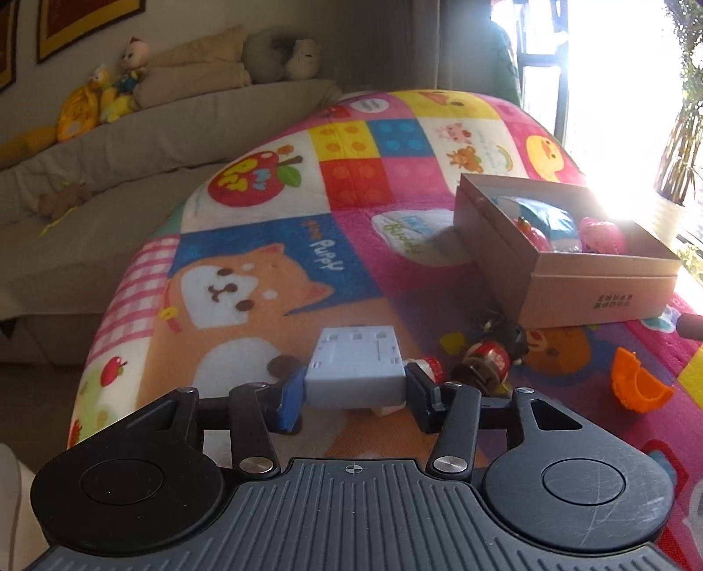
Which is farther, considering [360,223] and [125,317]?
[360,223]

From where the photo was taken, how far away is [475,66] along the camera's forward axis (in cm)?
115.9

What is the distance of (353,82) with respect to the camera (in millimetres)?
1037

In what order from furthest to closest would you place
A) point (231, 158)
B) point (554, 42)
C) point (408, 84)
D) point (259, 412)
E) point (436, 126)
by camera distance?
point (554, 42) > point (231, 158) > point (408, 84) > point (436, 126) > point (259, 412)

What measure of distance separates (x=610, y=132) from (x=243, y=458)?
2867 millimetres

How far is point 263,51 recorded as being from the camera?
97.6 cm

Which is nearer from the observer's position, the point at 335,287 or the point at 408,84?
the point at 335,287

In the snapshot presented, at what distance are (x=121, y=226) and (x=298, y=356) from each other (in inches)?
28.96

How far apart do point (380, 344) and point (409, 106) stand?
0.557m

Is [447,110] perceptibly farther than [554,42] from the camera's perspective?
No

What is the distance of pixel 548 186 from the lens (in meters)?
0.354

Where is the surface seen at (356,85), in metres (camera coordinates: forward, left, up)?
(1.006, -0.016, 0.725)

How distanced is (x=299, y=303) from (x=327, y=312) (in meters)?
0.027

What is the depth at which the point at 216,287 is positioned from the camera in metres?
0.289

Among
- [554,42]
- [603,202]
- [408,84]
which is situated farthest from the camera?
[554,42]

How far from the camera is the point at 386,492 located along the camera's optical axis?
0.053 m

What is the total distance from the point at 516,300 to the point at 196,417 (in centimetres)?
22.8

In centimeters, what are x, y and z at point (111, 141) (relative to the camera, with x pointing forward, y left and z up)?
(94.0, 95.4, 59.0)

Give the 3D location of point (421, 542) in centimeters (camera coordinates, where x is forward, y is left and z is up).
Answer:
(4.1, -1.1, -4.1)

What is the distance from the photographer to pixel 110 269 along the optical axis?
23.83 inches

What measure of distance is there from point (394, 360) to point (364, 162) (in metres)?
0.400

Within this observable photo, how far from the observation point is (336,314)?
259mm

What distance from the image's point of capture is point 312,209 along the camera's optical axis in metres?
0.428
